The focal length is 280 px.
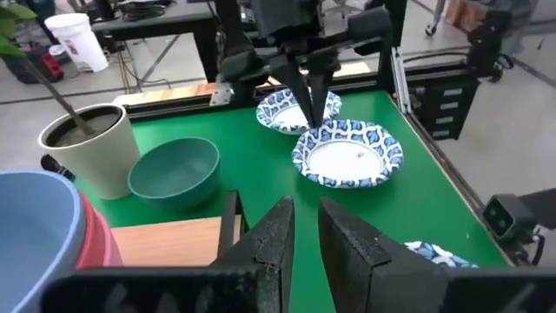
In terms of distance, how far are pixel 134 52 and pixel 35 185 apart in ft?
13.927

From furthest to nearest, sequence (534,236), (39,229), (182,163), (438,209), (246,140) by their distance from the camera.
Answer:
(246,140)
(182,163)
(438,209)
(534,236)
(39,229)

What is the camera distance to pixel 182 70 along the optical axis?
324.8cm

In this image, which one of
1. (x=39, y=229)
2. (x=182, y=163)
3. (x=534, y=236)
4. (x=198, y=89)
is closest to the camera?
(x=39, y=229)

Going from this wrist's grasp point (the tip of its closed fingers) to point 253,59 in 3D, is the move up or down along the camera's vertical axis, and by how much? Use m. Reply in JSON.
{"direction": "up", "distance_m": 0.136}

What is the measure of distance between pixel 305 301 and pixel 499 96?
2.592 m

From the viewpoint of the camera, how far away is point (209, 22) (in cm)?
98.3

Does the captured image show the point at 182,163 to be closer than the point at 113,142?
No

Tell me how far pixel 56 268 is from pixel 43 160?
608 millimetres

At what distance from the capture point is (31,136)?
2528mm

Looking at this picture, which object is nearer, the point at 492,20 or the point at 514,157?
the point at 492,20

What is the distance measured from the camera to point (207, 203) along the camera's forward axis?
1.602 ft

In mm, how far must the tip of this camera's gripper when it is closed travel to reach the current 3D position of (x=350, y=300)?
43

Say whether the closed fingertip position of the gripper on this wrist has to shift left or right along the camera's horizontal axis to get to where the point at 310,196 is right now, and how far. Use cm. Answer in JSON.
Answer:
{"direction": "right", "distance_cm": 4.1}

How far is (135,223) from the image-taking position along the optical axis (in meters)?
0.474

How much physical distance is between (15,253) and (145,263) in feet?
0.293

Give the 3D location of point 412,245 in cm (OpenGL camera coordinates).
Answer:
(16.2, -10.6, -34.4)

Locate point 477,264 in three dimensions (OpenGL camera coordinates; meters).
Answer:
(0.253, -0.135, -0.358)

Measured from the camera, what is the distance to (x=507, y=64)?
0.726 metres

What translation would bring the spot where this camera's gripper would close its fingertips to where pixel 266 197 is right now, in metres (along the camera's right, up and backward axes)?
(-0.034, -0.047, -0.376)

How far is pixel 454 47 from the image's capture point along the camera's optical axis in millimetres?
2952

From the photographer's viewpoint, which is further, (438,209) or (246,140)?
(246,140)

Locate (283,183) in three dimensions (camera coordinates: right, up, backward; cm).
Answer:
(0.6, -4.2, -50.6)

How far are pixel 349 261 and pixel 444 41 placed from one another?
375.8 centimetres

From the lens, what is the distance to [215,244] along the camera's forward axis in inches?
9.94

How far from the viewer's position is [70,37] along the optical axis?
340.2 centimetres

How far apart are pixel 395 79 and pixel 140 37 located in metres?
0.906
